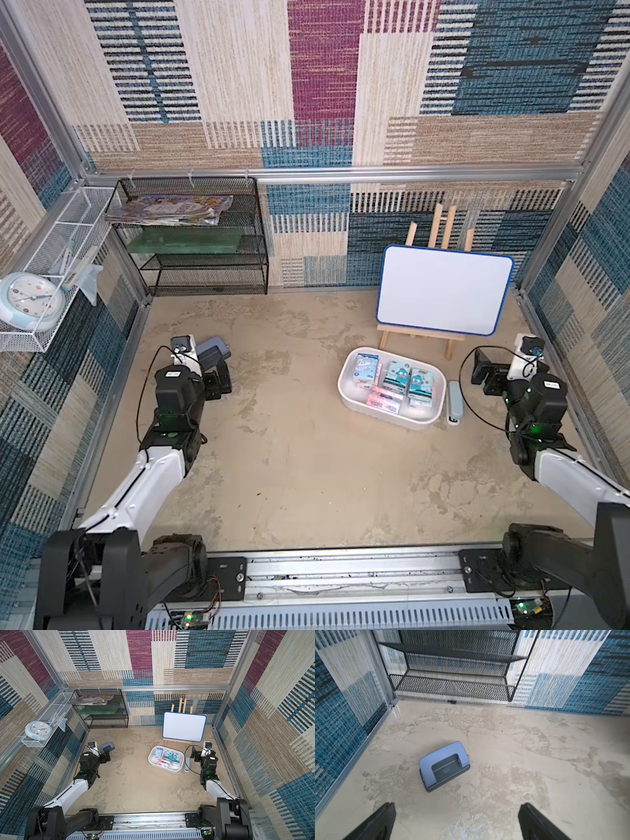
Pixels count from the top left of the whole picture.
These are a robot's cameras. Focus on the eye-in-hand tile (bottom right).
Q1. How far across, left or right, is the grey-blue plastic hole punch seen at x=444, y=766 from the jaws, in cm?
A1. About 3.0 cm left.

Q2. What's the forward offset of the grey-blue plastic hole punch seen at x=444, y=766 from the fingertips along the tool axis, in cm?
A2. Approx. 16.2 cm.

